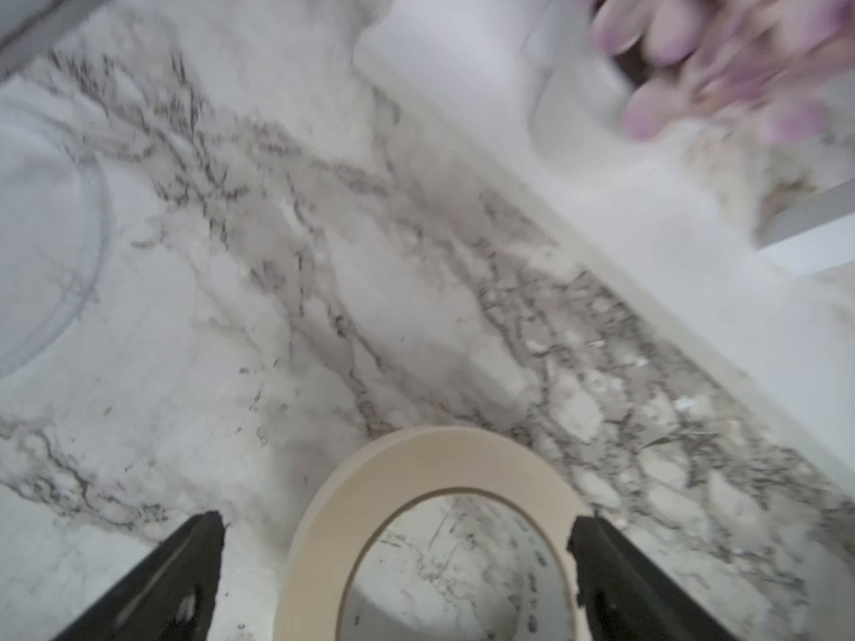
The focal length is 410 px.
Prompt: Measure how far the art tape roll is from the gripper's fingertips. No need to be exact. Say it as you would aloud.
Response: Forty-five millimetres

